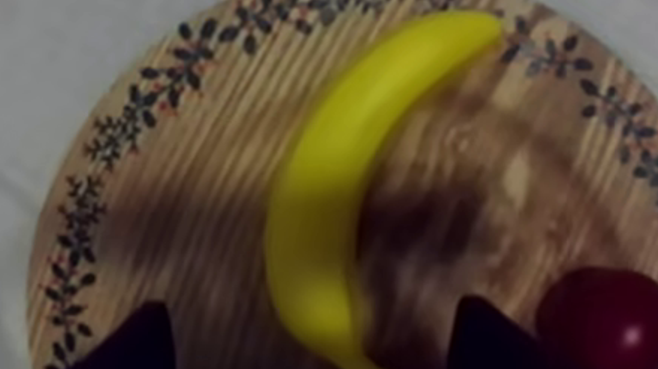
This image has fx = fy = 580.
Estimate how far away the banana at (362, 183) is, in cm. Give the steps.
Actual size ≈ 13.5 cm
Opposite edges: (308, 346), (417, 18)
Apparent size = √((417 − 308)² + (346 − 18)²) = 346 px
Distance from the camera = focal length × actual size ÷ apparent size = 580 × 13.5 ÷ 346 = 22.6 cm
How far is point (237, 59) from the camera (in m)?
0.245
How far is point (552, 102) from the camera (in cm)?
23.5
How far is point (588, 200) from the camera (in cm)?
23.4
